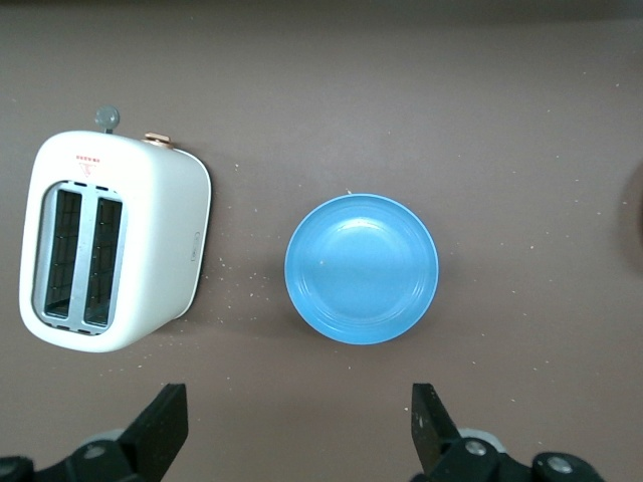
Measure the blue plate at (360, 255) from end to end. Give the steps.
True size ≈ 19.6 cm
Edge pixels: (284, 269), (437, 269)
Size in pixels = 437 - 284 = 153 px
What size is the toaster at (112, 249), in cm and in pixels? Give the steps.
True size ≈ 21.3 cm
Edge pixels: (101, 352), (126, 137)
Size in pixels = sqrt((126 - 101)^2 + (352 - 137)^2) = 216 px
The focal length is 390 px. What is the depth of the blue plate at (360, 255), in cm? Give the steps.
Distance from the camera = focal length * true size / size in pixels = 390 * 19.6 / 153 = 50.0 cm
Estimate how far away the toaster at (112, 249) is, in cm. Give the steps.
Distance from the camera = focal length * true size / size in pixels = 390 * 21.3 / 216 = 38.5 cm
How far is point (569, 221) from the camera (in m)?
0.503
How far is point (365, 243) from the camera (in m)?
0.512
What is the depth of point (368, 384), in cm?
54.2
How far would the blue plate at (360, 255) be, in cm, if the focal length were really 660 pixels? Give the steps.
Distance from the camera = focal length * true size / size in pixels = 660 * 19.6 / 153 = 84.5 cm
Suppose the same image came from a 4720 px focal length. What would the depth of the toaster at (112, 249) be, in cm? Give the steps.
Distance from the camera = focal length * true size / size in pixels = 4720 * 21.3 / 216 = 465.4 cm
